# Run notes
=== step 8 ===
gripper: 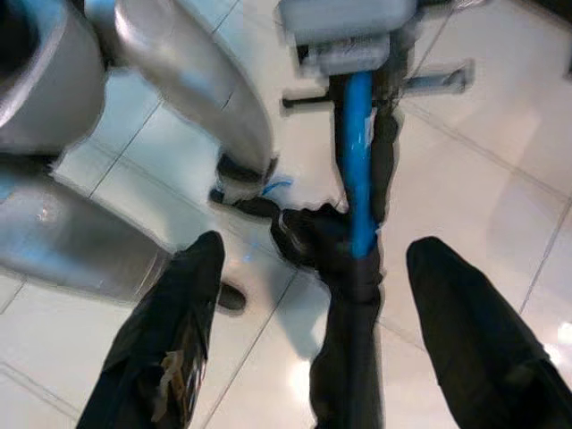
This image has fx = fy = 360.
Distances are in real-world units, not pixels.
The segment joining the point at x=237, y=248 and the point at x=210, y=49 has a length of 51.5 cm.
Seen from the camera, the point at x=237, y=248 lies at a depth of 78.2 cm.
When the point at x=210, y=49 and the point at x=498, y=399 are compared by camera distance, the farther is the point at x=210, y=49.
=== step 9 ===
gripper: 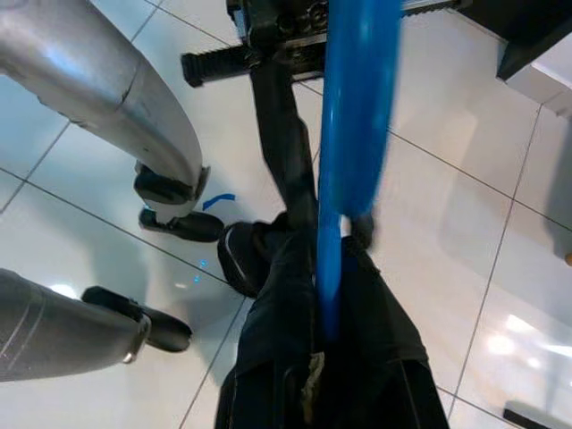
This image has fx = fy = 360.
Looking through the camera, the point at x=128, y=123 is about 33.4 cm away.
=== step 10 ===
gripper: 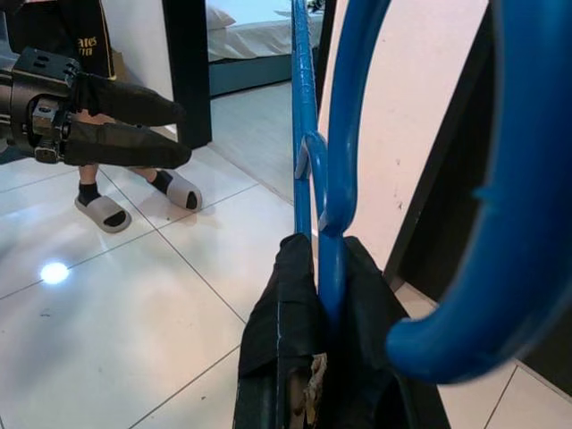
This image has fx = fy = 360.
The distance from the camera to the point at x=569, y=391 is 84.4 cm.
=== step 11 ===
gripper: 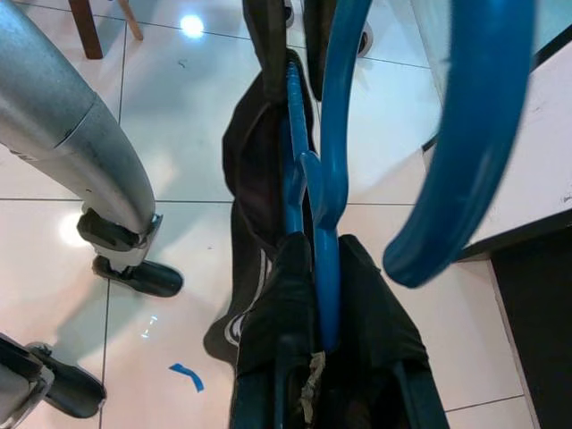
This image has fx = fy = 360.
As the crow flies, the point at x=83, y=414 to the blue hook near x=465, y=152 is 73.0 cm.
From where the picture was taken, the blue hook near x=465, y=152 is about 6.3 cm away.
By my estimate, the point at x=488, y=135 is 6.1 cm from the camera.
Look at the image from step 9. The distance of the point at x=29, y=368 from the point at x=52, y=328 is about 3.6 cm.
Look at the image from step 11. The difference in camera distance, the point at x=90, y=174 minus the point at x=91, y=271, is -37.1 cm.
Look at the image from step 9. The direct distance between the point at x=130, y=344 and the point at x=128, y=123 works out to 27.5 cm.
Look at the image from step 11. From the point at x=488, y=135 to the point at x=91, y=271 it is 77.1 cm.
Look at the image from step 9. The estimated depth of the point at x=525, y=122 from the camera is 98.6 cm.
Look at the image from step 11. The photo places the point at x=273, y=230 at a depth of 16.1 cm.
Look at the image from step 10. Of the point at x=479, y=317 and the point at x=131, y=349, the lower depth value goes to the point at x=479, y=317.
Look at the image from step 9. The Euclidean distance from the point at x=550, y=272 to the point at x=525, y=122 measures 40.6 cm.
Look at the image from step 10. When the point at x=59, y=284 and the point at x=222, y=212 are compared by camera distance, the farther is the point at x=222, y=212.
